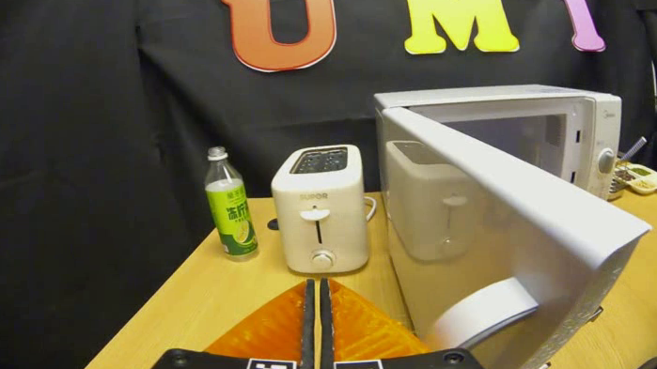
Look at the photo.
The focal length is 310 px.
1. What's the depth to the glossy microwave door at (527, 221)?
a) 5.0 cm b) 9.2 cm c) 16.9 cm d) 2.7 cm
b
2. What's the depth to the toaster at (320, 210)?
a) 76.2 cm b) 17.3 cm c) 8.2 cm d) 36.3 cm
d
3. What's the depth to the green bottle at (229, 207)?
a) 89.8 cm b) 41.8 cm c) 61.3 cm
b
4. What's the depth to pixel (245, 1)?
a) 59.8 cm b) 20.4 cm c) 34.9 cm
a
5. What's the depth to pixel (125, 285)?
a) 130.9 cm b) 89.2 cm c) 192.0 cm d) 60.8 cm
d
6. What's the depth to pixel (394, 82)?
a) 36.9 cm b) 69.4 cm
b
